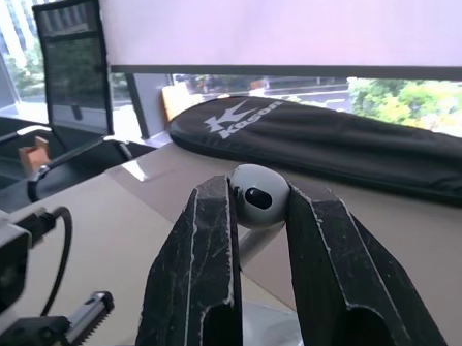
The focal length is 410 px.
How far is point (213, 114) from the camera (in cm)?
77.3
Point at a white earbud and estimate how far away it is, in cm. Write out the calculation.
Pixel: (262, 190)
Opposite edges: (255, 165), (268, 226)
Size in the image = sqrt((268 - 255)**2 + (226 - 165)**2) = 62 px
Physical size ~ 1.6 cm
Depth = focal length * physical size / size in the image = 410 * 1.6 / 62 = 10.6 cm
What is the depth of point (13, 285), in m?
0.168
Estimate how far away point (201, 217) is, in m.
0.075
